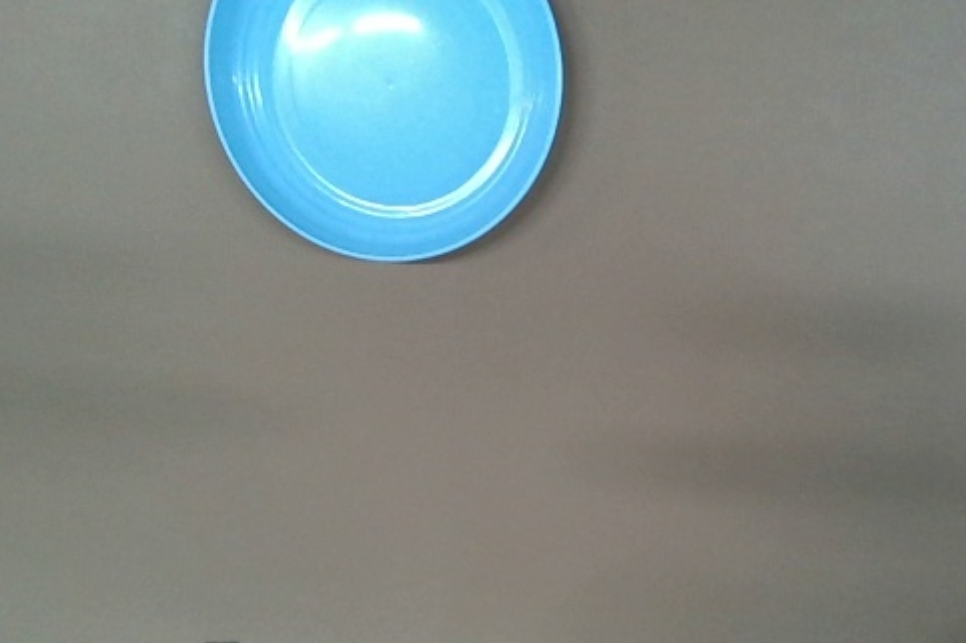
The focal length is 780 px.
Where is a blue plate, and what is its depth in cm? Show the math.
Pixel: (387, 61)
Opposite edges: (207, 81), (562, 81)
Span in the image = 562 - 207 = 355 px
True span ≈ 19.9 cm
Depth = focal length · true span / span in the image = 780 · 19.9 / 355 = 43.7 cm
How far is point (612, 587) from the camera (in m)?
0.55
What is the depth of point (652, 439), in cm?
51.1
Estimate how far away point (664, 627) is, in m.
0.56
